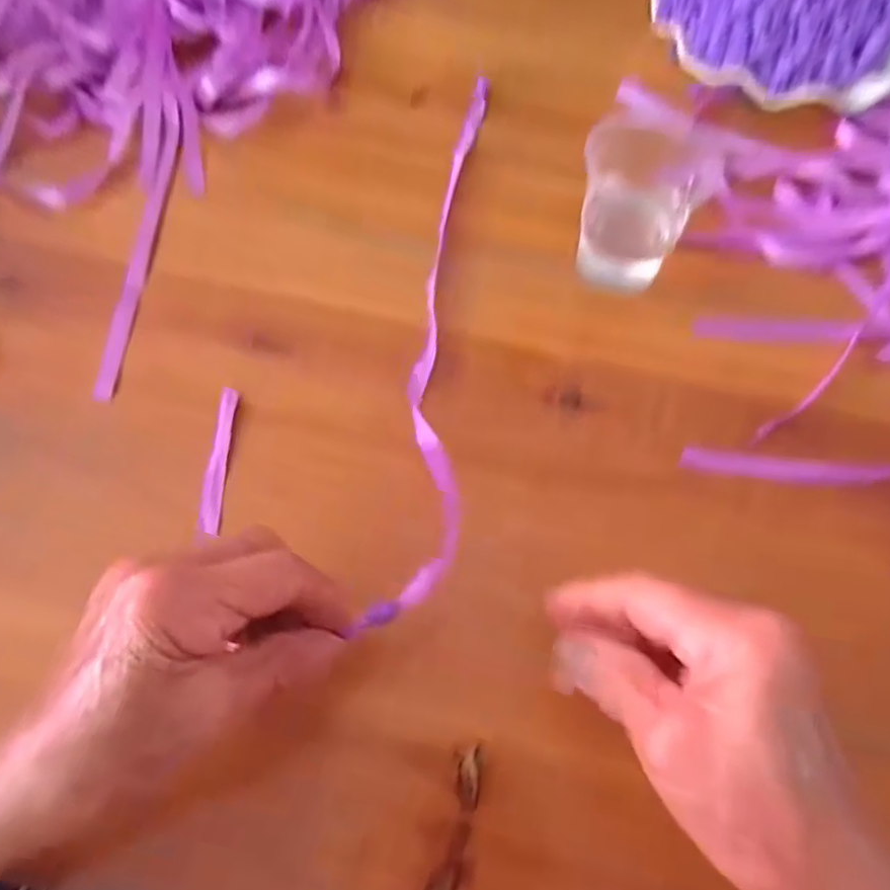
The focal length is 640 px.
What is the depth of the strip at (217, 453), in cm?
31.5
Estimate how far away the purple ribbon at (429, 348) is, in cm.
33.4
